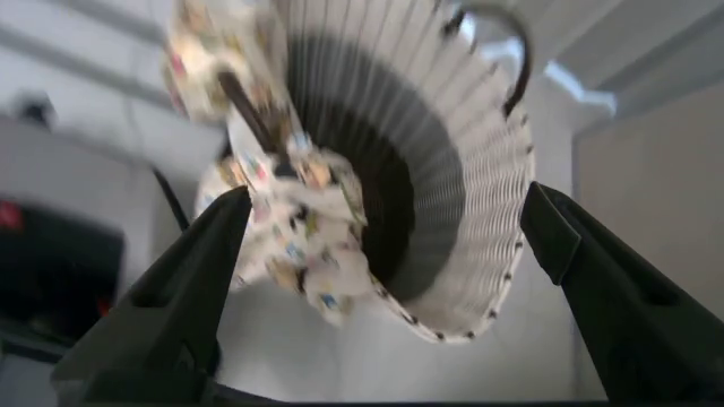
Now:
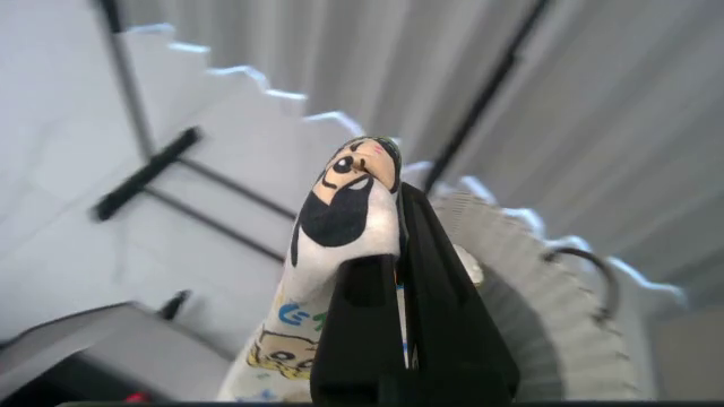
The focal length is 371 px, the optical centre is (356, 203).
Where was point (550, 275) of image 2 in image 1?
[452, 56]
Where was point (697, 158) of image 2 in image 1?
out of view
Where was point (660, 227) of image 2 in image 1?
[604, 23]
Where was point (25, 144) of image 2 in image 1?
out of view
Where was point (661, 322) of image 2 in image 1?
[588, 137]
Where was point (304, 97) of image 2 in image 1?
out of view
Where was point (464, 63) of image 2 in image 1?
out of view
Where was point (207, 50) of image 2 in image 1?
out of view
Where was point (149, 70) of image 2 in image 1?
out of view
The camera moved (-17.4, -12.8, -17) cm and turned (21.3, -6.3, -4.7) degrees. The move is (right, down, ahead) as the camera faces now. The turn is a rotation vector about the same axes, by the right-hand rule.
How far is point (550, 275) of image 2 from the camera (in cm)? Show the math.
Same point in image 1: (452, 56)
Lens distortion: small
Corrected for the turn = (452, 56) rotated by (-21.3, 6.3, 4.7) degrees = (495, 208)
Disparity in y = 208 - 275 = -67 px
Pixels from centre = 208 - 203 = 5 px
Depth = (focal length * move down - pixels from centre * move ahead) / disparity = (371 * (-12.8) - 5 * (-17)) / (-67) = (-4748.8 - (-85)) / (-67) = -4663.8 / (-67) = 69.6 cm
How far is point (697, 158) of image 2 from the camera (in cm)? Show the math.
Same point in image 1: out of view, so can't triangulate
Depth by eye ~ 97.7 cm
